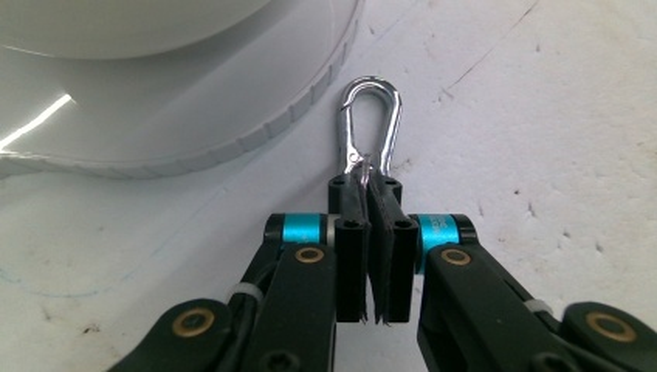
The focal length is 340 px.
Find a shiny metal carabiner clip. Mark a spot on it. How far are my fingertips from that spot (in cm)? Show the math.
Where the fingertips would meet: pixel (357, 208), depth: about 11.4 cm
Shiny metal carabiner clip: pixel (366, 86), depth: about 12.7 cm
Forward = object depth - fingertip depth = 12.7 - 11.4 = 1.3 cm
Right of the fingertips: about 0.5 cm
Down from the fingertips: about -4.5 cm
Straight-line distance = sqrt(forward^2 + right^2 + down^2) = sqrt(1.3^2 + 0.5^2 + (-4.5)^2) = 4.7 cm
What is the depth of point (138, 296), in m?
0.109
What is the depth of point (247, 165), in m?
0.119
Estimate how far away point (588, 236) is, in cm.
12.8
